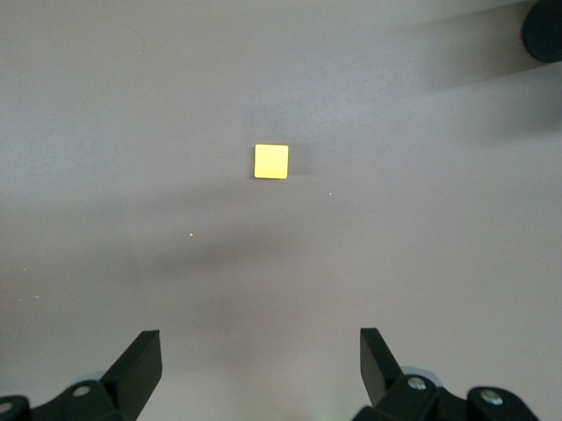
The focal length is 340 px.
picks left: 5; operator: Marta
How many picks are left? There are 5 picks left.
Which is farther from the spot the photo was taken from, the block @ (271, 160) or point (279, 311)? Point (279, 311).
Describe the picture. A small yellow block sits on a plain grey surface, with two black gripper fingers at the bottom and part of a dark round object in the top right corner.
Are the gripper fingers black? Yes, the gripper fingers are black.
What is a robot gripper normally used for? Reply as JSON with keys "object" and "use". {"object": "robot gripper", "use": "grasping and moving objects"}
